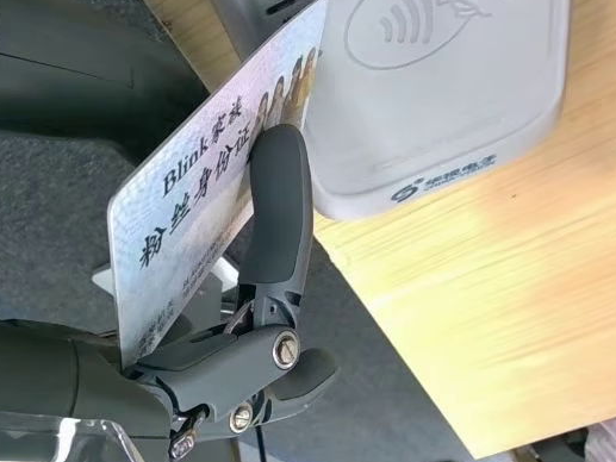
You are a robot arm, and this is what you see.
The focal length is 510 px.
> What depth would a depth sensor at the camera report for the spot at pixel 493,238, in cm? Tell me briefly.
26.9 centimetres.
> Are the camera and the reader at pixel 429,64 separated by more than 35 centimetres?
No.
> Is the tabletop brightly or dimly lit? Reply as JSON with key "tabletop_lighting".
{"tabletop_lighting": "bright"}
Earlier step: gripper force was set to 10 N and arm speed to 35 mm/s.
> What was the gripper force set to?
The gripper force was set to 10 N.
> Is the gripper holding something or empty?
Holding something
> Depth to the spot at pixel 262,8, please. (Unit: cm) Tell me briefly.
Its depth is about 12.6 centimetres.
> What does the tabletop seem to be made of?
Light wood or wood laminate
